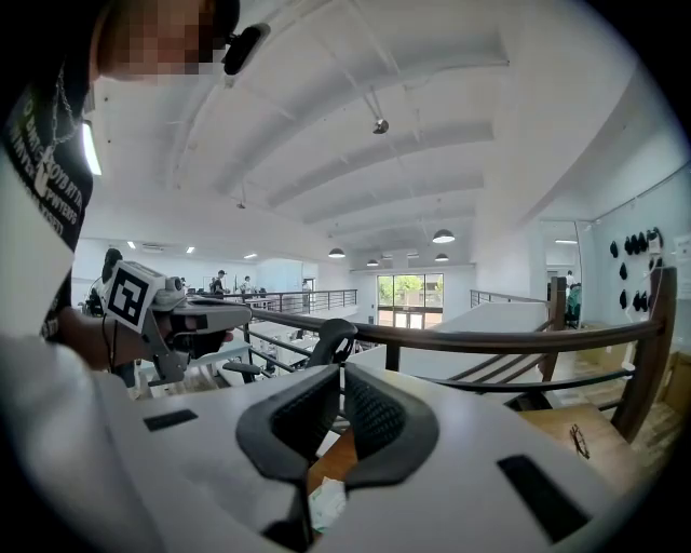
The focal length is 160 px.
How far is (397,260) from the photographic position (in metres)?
5.95

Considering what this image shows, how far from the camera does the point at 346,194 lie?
4.11 meters

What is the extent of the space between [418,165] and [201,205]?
5.17 metres

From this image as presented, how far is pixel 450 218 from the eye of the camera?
14.235 ft

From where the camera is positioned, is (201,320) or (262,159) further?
(262,159)

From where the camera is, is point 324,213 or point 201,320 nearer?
point 201,320

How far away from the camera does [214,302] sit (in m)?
0.20

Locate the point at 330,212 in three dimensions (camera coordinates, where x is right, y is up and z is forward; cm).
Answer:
(-45.2, 212.1, 481.8)

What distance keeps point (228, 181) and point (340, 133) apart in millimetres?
2628

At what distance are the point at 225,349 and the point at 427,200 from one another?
5070 millimetres

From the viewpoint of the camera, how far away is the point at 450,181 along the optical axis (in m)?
3.18

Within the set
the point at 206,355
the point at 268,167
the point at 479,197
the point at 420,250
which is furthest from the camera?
the point at 420,250

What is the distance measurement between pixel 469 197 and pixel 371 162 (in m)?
2.92

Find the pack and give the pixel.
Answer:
(325, 503)

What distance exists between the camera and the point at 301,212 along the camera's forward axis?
16.403ft

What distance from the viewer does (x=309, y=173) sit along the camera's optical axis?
3191 mm

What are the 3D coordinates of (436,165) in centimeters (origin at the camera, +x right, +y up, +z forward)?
(190.3, 239.9, 272.8)

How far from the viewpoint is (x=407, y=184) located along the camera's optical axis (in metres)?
3.51
